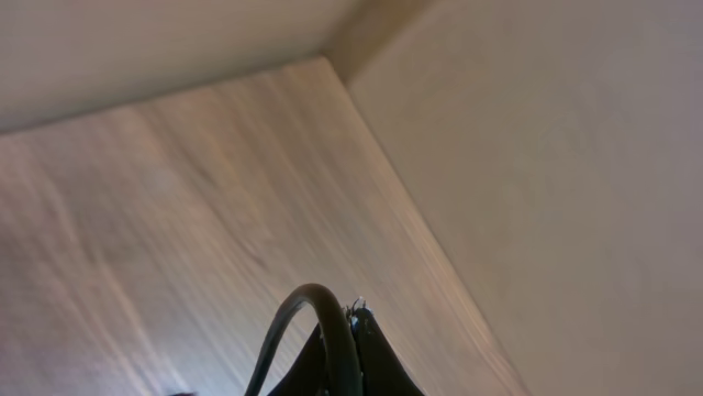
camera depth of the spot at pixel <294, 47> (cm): 47.9
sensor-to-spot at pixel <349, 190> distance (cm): 48.8
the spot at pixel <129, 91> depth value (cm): 35.9
